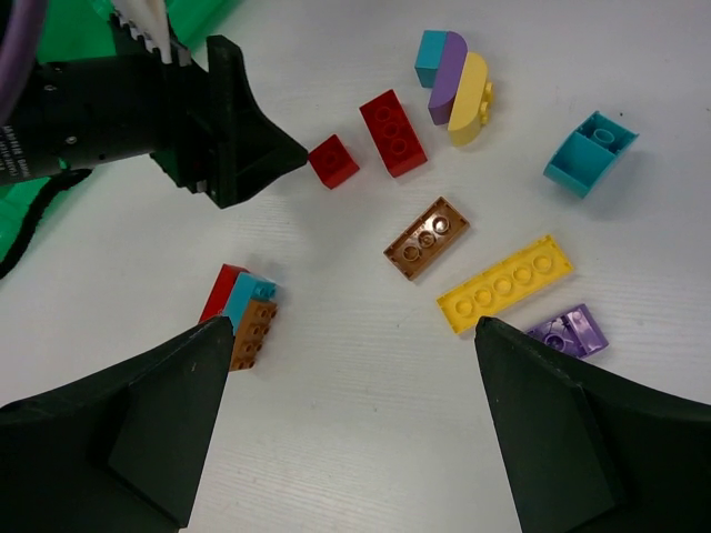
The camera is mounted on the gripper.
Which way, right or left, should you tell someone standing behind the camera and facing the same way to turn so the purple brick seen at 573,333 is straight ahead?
Right
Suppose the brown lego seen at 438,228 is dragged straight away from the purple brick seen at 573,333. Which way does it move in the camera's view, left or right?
Left
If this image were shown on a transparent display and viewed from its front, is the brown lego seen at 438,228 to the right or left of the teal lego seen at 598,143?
Left
